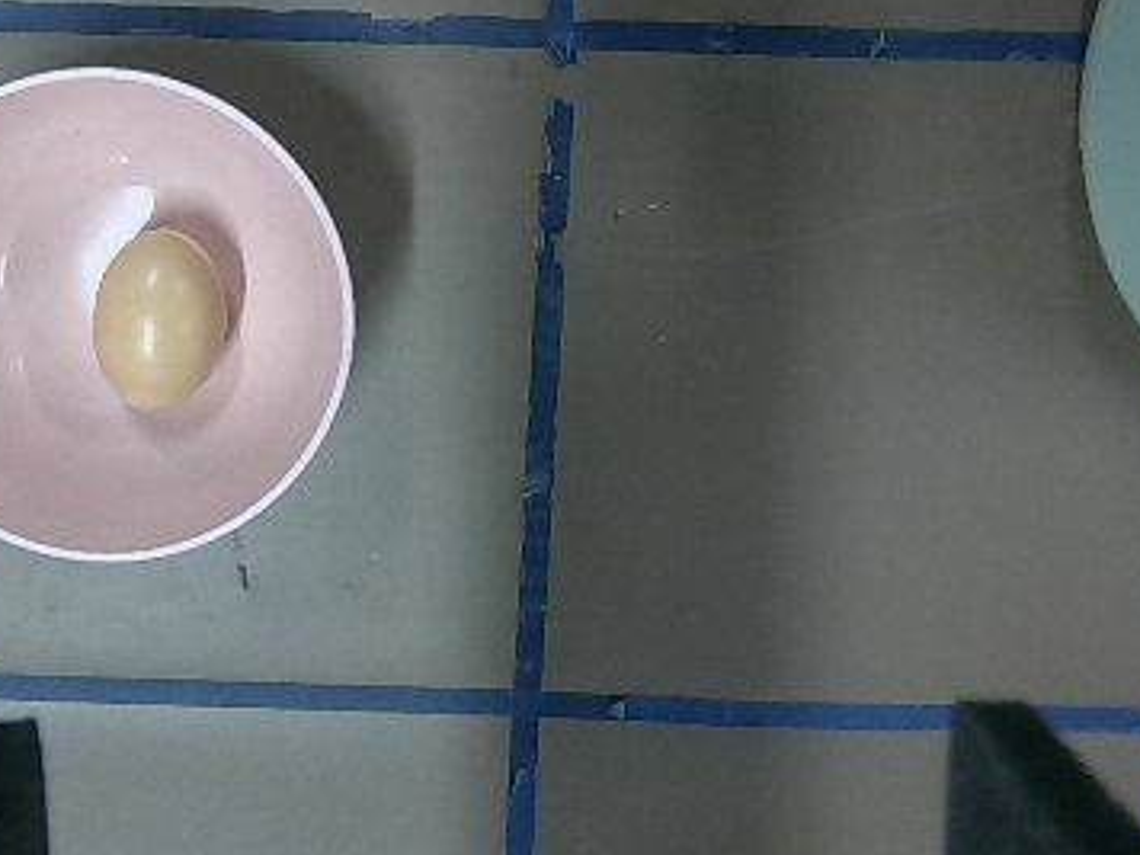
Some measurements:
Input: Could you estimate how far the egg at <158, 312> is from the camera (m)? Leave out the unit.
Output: 0.471
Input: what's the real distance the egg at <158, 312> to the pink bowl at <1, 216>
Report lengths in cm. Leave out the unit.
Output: 6.7
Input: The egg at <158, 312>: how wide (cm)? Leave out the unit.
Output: 4.2
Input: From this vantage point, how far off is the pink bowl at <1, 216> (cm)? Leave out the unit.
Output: 49.3
